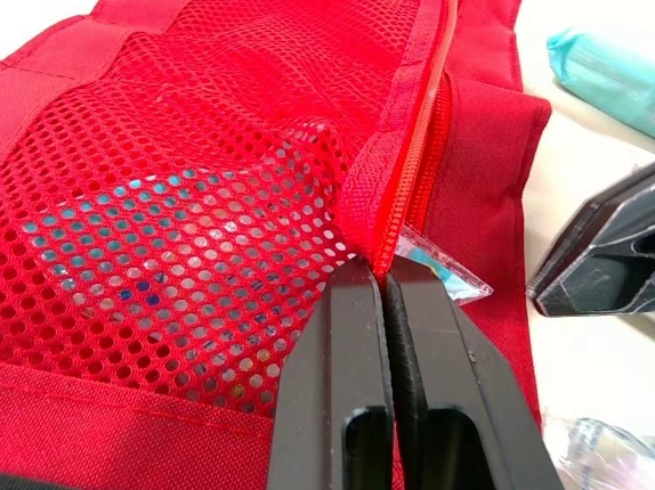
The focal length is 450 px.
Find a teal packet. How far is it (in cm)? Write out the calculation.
Position in the image: (649, 95)
Opposite edges: (614, 116), (633, 50)
Span in the image = √((633 − 614)² + (116 − 50)²) = 69 px
Actual span ≈ 3.0 cm
Distance from the camera = focal length × actual span ÷ span in the image = 450 × 3.0 ÷ 69 = 19.6 cm
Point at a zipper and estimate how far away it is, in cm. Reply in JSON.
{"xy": [406, 180], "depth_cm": 9.5}
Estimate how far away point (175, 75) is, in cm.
14.4
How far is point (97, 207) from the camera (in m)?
0.11
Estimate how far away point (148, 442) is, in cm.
8.2
